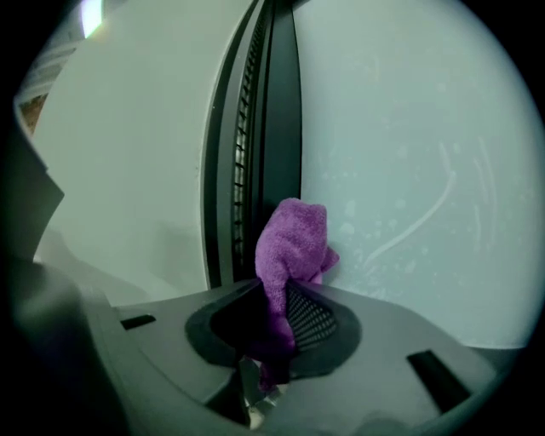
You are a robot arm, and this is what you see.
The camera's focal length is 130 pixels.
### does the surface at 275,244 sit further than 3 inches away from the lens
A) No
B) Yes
B)

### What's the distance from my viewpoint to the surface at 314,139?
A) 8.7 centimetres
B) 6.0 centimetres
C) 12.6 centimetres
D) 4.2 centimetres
C)

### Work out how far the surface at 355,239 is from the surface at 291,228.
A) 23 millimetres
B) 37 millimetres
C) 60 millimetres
C)

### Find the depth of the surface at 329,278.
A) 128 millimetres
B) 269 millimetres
A)

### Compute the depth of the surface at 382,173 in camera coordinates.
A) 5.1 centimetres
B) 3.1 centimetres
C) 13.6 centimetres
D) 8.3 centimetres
D)

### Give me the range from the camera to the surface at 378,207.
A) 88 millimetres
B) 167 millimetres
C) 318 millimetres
A)

